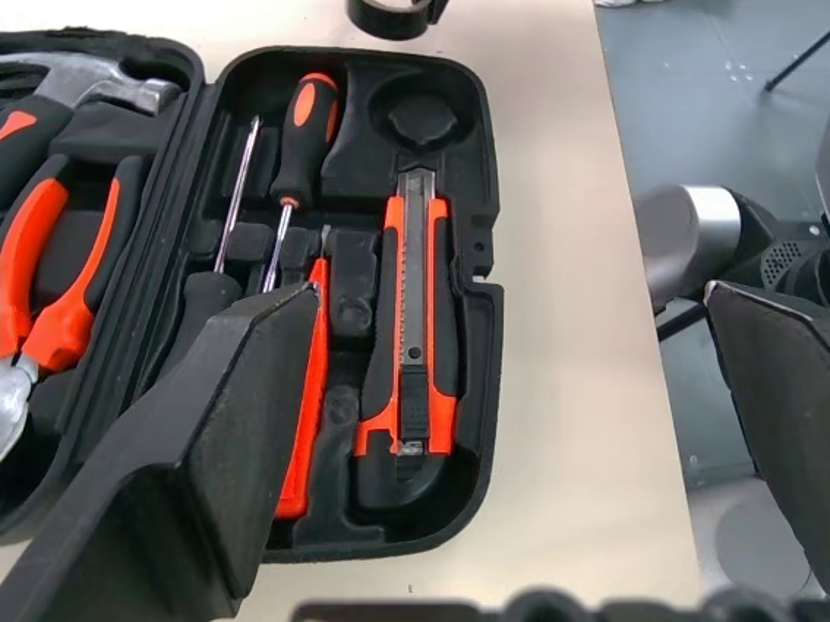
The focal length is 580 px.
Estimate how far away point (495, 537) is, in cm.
22.0
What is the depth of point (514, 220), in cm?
29.5
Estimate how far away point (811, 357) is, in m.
0.07
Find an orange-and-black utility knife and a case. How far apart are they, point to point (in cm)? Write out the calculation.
Orange-and-black utility knife: at (404, 439), depth ≈ 21.9 cm
Case: at (415, 110), depth ≈ 30.6 cm
Gap across the image ≈ 15.0 cm
Depth gap = 30.6 - 21.9 = 8.7 cm
Distance = √(gap across the image² + depth gap²) = √(15.0² + 8.7²) = 17.3 cm
